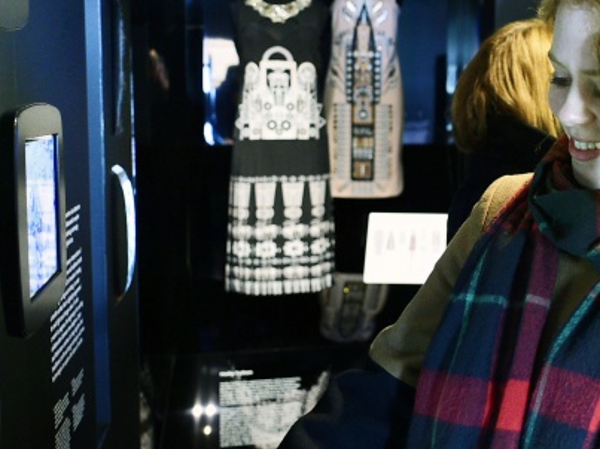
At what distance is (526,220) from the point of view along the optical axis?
3.75 feet

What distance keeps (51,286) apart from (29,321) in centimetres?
14

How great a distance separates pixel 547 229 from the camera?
106 cm

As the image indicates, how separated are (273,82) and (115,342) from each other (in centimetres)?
122

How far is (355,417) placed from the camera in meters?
1.26

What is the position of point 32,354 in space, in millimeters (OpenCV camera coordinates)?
(-422, 211, 1658)

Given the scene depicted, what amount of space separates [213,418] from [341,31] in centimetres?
148

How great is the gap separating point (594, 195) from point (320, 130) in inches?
101

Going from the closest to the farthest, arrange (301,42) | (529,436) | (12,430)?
(529,436), (12,430), (301,42)

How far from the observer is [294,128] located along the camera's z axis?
3.54m

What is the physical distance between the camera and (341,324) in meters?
3.68

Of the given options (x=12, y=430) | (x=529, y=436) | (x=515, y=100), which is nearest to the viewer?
(x=529, y=436)

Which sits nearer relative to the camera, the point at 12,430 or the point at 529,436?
the point at 529,436

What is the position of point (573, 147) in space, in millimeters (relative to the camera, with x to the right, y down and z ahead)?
(301, -85, 1049)

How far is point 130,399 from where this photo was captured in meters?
3.13

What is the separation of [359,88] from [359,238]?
0.56 m

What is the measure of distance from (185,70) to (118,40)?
69 centimetres

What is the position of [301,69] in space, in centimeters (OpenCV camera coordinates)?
(1, -55, 355)

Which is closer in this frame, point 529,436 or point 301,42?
point 529,436

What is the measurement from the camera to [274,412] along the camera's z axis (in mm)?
3579

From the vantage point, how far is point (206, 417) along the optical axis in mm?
3595

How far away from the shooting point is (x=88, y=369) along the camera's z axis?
225cm

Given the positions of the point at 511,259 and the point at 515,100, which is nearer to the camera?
the point at 511,259
